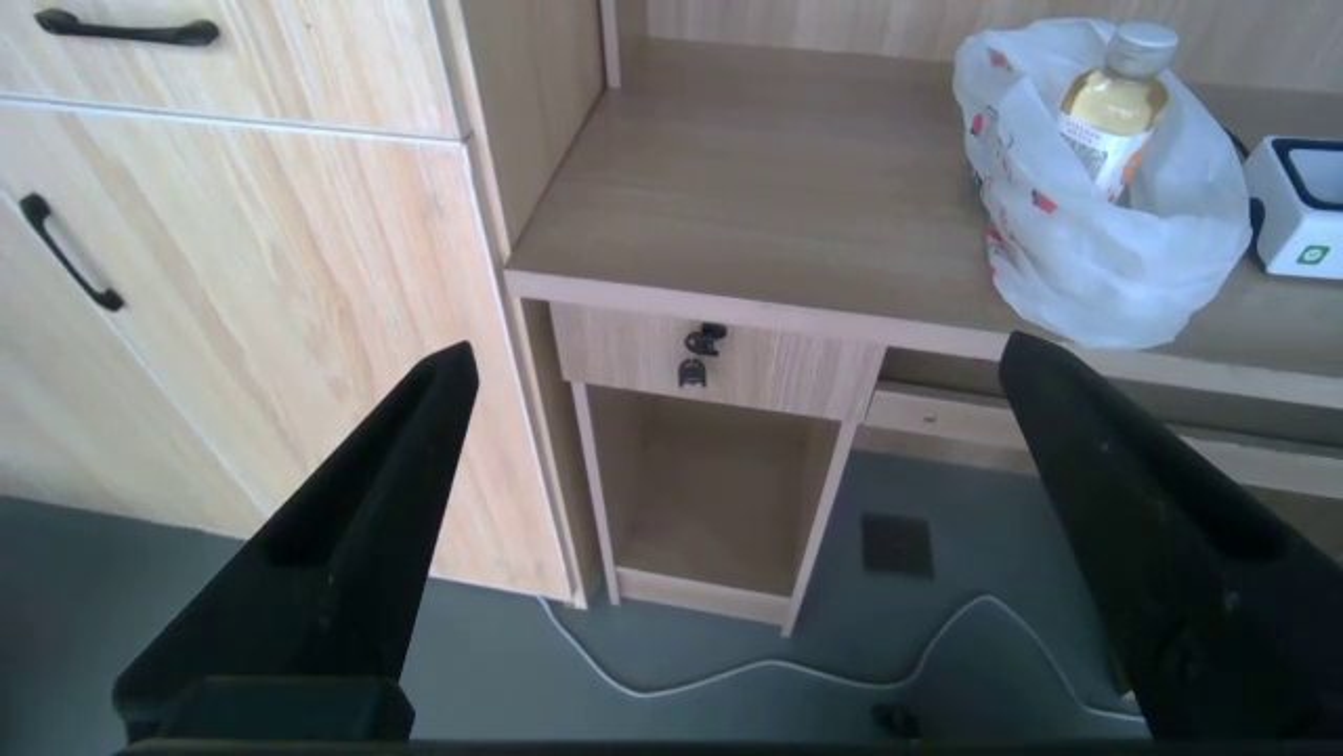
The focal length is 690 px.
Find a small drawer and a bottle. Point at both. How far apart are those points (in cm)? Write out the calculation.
Small drawer: at (781, 370), depth ~ 60.5 cm
Bottle: at (1117, 97), depth ~ 47.3 cm
Gap across the image ~ 28.3 cm
Depth gap = 60.5 - 47.3 = 13.2 cm
Straight-line distance = sqrt(gap across the image**2 + depth gap**2) = sqrt(28.3**2 + 13.2**2) = 31.2 cm
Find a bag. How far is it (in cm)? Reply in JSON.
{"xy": [1106, 269], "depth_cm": 47.0}
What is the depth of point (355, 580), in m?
0.09
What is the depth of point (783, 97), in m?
0.74
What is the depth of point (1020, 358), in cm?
12.4
